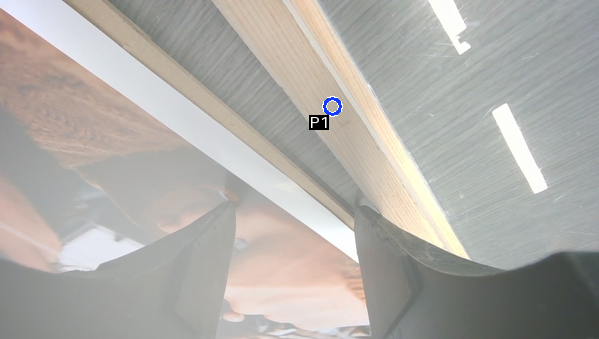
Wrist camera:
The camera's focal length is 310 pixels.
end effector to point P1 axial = 0.9 centimetres
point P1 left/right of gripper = right
